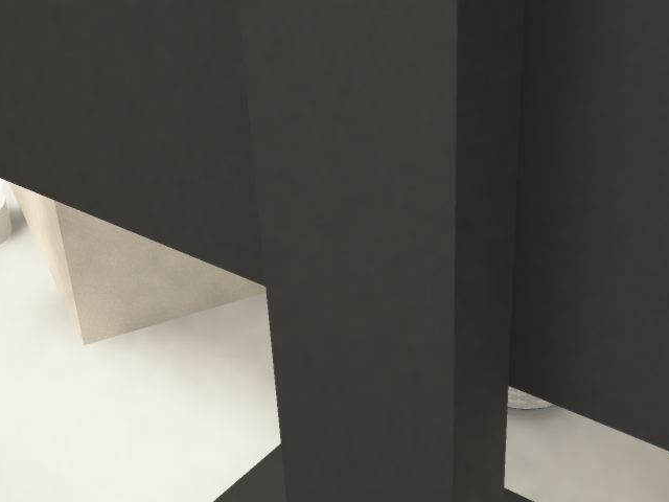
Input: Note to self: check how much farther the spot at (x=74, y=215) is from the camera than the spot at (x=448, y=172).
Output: Something like 280 mm.
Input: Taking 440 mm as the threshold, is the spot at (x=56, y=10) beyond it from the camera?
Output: no
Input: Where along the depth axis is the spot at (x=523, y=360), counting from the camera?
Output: Depth: 271 mm.
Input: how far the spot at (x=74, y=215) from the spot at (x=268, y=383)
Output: Somewhere around 115 mm.
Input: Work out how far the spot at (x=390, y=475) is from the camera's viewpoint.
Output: Roughly 281 mm from the viewpoint.
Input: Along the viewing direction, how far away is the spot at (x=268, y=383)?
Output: The spot at (x=268, y=383) sits about 507 mm away.
